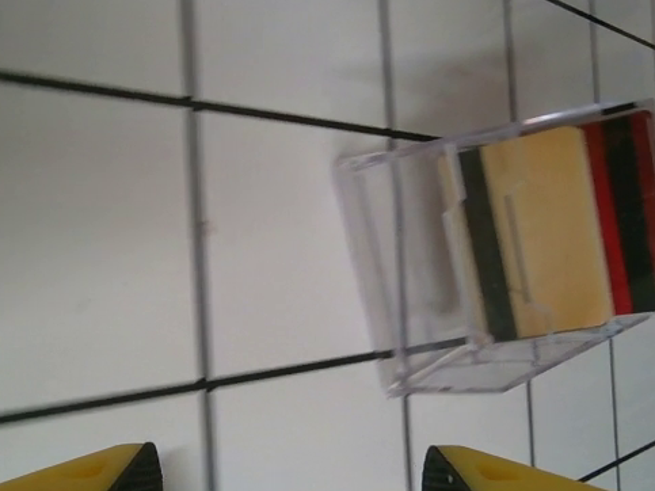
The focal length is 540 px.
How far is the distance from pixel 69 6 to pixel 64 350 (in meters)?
0.108

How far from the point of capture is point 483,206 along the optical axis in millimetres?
239

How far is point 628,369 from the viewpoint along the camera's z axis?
0.386 metres

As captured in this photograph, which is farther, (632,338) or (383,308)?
(632,338)

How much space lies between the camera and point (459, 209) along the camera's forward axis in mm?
242

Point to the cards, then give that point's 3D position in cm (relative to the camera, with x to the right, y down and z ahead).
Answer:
(564,231), at (9.9, -0.6, 23.4)

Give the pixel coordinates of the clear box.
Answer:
(449, 273)

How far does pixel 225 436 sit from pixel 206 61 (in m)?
0.136

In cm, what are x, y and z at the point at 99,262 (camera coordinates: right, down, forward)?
(-7.2, 0.5, 16.5)

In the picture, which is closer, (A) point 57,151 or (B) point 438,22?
(A) point 57,151

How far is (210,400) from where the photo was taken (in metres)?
0.185

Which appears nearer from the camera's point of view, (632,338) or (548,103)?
(548,103)

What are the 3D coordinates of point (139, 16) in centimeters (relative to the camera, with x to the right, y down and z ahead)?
(-6.4, -7.7, 18.0)

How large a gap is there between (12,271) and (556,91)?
0.323 meters

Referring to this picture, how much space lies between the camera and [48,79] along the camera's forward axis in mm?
160

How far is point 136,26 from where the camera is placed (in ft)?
0.588

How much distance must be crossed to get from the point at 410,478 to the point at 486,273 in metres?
0.100

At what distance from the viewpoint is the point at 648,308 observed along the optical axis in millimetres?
243

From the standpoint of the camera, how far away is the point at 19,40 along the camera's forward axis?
6.13 inches
